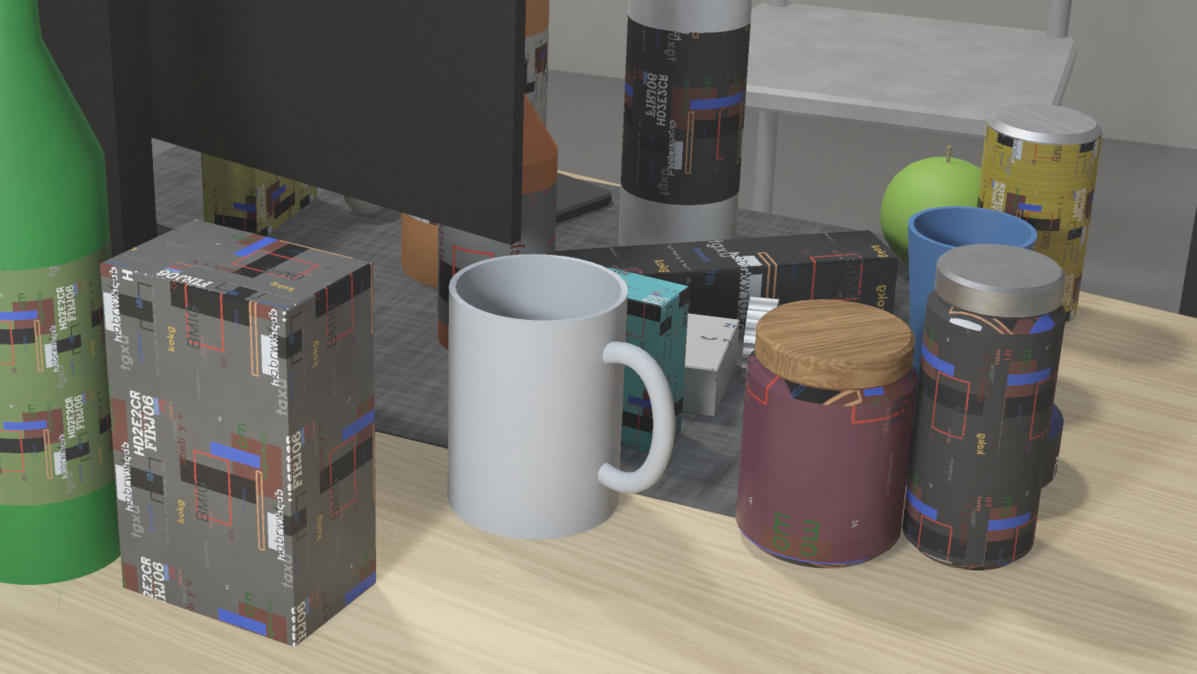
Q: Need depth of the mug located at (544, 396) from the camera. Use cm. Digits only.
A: 90.4
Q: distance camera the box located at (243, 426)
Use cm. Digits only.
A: 81.3
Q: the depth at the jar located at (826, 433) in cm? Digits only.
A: 88.4
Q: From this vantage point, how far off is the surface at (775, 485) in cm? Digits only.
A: 90.5
